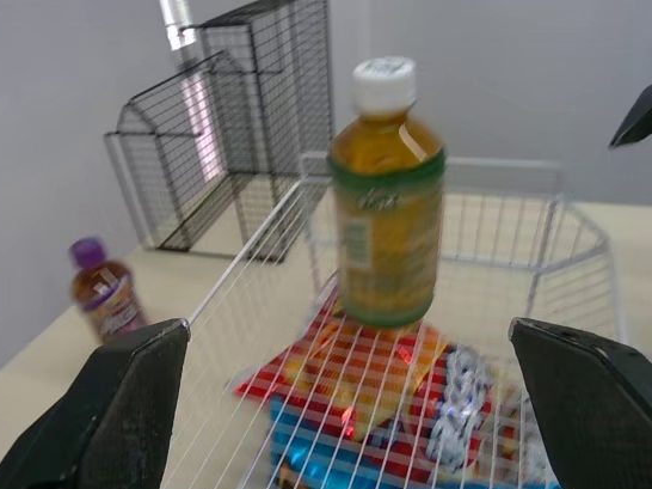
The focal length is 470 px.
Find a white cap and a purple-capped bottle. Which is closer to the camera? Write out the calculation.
White cap: pixel (383, 80), depth ~ 19.3 cm
Purple-capped bottle: pixel (102, 286), depth ~ 44.0 cm
Comparison: 19.3 < 44.0
Answer: white cap
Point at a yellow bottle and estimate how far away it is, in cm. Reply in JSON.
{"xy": [386, 158], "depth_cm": 22.0}
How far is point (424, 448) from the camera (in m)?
0.309
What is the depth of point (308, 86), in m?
0.797
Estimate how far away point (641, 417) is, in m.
0.063
